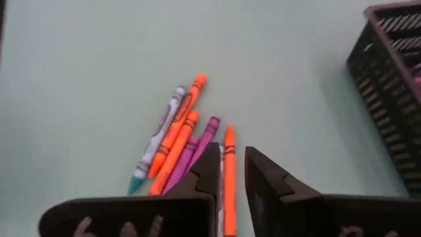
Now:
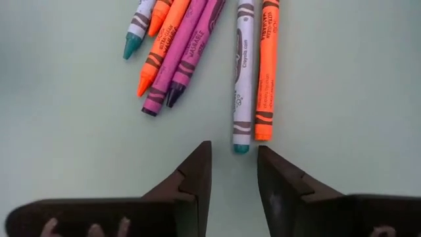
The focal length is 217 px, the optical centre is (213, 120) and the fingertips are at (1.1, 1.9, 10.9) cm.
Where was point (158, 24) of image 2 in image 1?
[157, 169]
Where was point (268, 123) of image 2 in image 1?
out of view
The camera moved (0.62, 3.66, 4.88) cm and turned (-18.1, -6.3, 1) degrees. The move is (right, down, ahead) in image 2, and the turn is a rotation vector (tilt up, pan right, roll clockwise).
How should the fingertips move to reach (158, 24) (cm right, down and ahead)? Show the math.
Same point in image 1: (157, 169)
Lens distortion: small
With the camera's turn undone = (157, 169) rotated by (18.1, 6.3, -1) degrees = (183, 100)
Shift in y = 100 − 24 = 76 px
Pixels from centre = 100 − 120 = -20 px
Depth = (focal length × move down − pixels from centre × move ahead) / shift = (217 × 3.66 − (-20) × 4.88) / 76 = (794.22 − (-97.6)) / 76 = 891.82 / 76 = 11.7 cm
Right of the camera = (x − centre x) × depth / focal length = (158 − 213) × 11.7 / 217 = -3.0 cm
Down from the camera = (y − centre y) × depth / focal length = (24 − 120) × 11.7 / 217 = -5.2 cm
Offset = (right, down, depth) − fingertips = (-3.0, -5.2, 11.7) − (1.1, 1.9, 10.9) = (-4.1, -7.1, 0.8) cm
Would the fingertips close on that exact spot? no
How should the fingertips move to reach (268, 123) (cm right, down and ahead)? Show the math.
Same point in image 1: out of view, so can't triangulate
Estimated depth ≈ 10.6 cm
Right of the camera = (x − centre x) × depth / focal length = (268 − 213) × 10.6 / 217 = 2.7 cm
Down from the camera = (y − centre y) × depth / focal length = (123 − 120) × 10.6 / 217 = 0.1 cm
Offset = (right, down, depth) − fingertips = (2.7, 0.1, 10.6) − (1.1, 1.9, 10.9) = (1.6, -1.8, -0.3) cm
Would the fingertips close on that exact spot? maybe
